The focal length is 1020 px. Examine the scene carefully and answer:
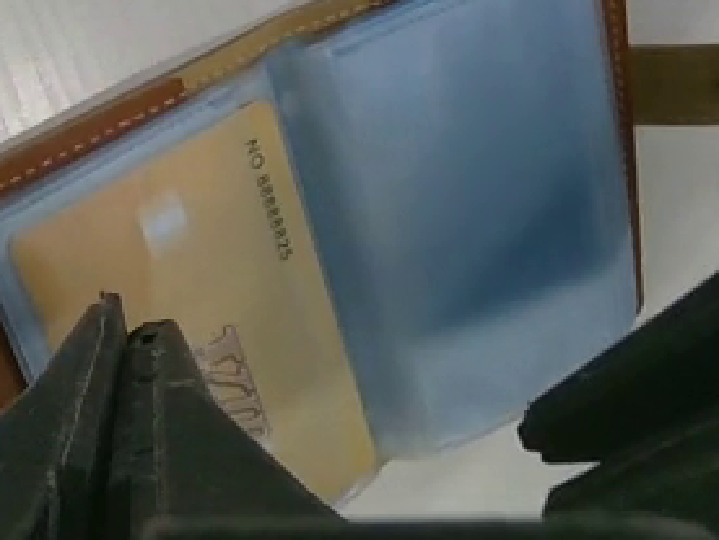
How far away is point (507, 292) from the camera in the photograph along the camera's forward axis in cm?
22.6

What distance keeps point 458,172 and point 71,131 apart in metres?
0.084

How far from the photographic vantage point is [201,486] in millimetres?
84

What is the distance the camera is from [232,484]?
0.084 meters

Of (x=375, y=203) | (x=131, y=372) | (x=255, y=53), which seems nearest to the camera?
(x=131, y=372)

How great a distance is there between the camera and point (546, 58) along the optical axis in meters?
0.212

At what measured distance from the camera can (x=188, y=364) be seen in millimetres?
119

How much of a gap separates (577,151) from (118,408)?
143 millimetres

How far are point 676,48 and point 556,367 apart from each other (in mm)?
74

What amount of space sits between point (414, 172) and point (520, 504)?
4.43 inches

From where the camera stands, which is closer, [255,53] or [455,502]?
[255,53]

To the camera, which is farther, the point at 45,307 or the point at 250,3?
the point at 250,3

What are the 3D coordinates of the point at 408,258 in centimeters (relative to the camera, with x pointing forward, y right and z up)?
(21.0, 0.9, 0.3)

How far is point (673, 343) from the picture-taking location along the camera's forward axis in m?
0.171

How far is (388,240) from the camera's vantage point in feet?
0.673

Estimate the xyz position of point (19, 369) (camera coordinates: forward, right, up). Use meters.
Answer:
(0.159, -0.055, -0.016)

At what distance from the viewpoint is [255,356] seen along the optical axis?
18.9 centimetres

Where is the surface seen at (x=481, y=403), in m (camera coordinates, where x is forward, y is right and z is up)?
(0.231, 0.026, -0.029)

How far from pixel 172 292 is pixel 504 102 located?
81 millimetres

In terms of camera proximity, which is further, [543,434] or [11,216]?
[543,434]

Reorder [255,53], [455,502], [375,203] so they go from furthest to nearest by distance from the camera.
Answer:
[455,502] > [375,203] > [255,53]

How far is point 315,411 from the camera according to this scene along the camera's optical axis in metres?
0.203

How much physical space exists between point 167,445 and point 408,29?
12.0 cm
